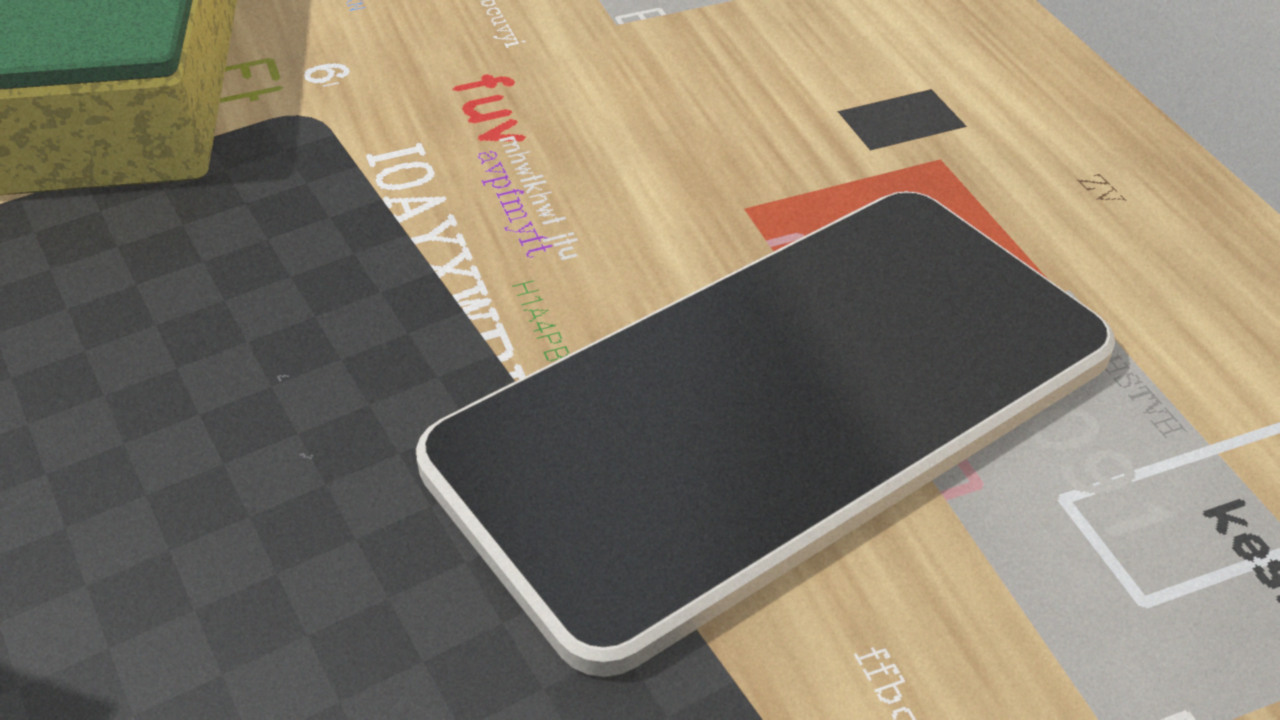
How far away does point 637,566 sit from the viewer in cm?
25.8

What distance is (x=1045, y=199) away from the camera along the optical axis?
0.350 meters

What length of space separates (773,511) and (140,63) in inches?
7.55

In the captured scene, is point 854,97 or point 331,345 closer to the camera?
point 331,345

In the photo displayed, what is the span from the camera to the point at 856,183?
35.5cm

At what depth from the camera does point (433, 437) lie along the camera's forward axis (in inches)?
11.10

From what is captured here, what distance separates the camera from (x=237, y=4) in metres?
0.422

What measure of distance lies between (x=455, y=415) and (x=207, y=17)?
16.1cm

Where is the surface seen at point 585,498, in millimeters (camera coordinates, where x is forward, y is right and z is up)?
(270, -11, -28)

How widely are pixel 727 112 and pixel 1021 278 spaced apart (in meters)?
0.104

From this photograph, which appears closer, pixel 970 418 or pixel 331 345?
pixel 970 418

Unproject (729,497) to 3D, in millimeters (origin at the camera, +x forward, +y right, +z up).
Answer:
(270, 18, -28)

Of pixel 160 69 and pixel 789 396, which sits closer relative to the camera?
pixel 789 396

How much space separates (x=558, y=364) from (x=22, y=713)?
0.125 meters

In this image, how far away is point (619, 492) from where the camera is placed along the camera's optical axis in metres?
0.271

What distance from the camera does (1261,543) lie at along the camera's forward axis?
0.890 feet

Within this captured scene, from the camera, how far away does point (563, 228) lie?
34.3 cm
